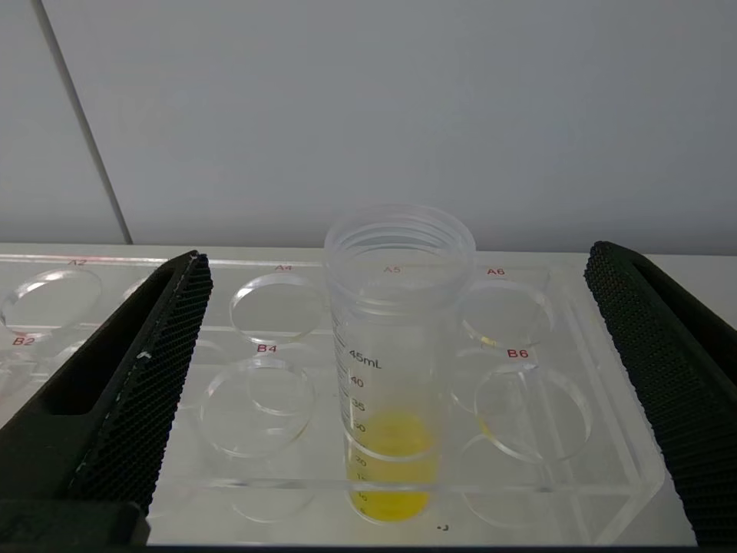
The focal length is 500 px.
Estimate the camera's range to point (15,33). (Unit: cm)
23.1 cm

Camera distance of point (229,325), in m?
0.238 m

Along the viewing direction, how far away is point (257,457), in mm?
184 mm

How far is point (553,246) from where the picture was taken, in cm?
31.6 cm

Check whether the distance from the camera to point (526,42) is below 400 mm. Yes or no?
yes

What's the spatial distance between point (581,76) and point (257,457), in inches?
9.1 in

